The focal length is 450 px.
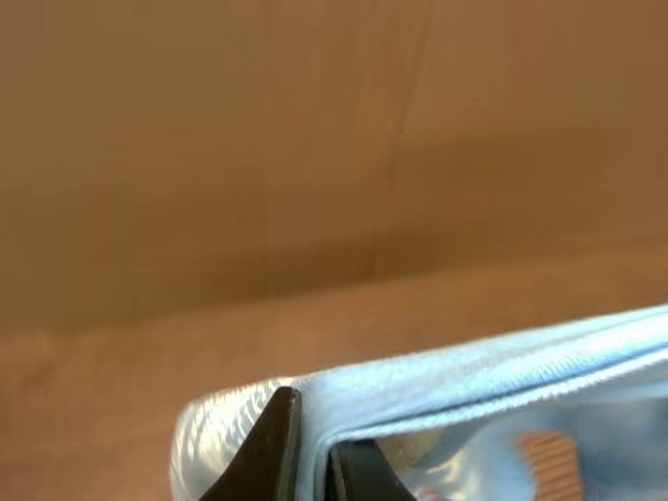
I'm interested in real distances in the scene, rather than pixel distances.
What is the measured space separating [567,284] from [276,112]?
1.682 ft

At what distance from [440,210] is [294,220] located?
18.7 centimetres

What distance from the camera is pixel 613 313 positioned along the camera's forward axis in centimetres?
65.1

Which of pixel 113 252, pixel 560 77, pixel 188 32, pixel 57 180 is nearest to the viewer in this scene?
pixel 188 32

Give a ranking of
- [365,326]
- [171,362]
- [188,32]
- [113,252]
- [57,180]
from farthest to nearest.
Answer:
[365,326] > [171,362] > [113,252] > [57,180] > [188,32]

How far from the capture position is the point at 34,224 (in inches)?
17.06

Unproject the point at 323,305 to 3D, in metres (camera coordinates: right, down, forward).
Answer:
(-0.015, 0.076, 0.627)

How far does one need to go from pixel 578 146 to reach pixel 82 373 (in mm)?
655

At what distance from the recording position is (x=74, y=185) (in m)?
0.410

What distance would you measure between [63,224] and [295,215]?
0.793 ft

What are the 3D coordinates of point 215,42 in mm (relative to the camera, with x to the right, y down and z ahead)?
(-92, -160, 342)

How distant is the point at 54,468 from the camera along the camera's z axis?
0.464m

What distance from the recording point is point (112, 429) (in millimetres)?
496

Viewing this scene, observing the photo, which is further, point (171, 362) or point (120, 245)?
point (171, 362)

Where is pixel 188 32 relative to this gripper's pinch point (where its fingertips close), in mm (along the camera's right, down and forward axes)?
(-103, -197, 237)

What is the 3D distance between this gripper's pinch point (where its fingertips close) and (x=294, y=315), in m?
0.523

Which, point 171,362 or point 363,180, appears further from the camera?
point 171,362

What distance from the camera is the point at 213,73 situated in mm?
361

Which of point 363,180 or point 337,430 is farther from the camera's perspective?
point 363,180

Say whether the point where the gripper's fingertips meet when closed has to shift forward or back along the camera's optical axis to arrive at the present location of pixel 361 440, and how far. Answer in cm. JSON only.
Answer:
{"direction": "back", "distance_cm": 2.5}

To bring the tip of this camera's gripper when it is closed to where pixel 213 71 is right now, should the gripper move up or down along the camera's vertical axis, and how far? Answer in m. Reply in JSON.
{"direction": "up", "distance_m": 0.178}

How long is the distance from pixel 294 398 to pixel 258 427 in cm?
1.3

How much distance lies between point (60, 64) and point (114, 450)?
391 mm

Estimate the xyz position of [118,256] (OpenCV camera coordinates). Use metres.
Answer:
(-0.243, 0.007, 0.498)

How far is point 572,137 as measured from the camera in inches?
20.87

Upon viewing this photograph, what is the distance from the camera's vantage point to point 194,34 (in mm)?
333

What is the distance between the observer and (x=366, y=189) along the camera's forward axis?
51.3 centimetres
